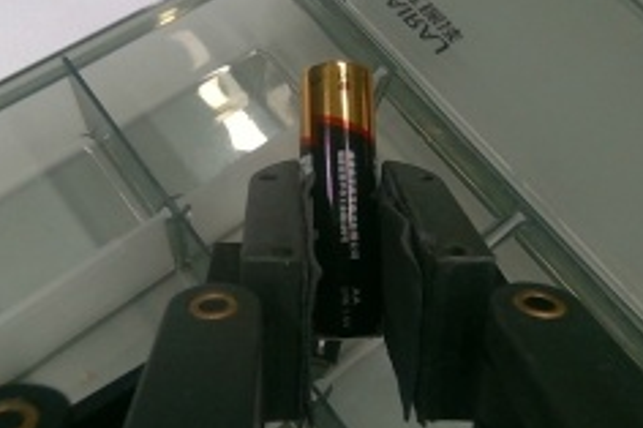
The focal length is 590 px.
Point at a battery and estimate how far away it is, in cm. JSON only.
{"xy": [336, 124], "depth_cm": 10.0}
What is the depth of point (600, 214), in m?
0.18
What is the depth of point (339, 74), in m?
0.11
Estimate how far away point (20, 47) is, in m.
0.19
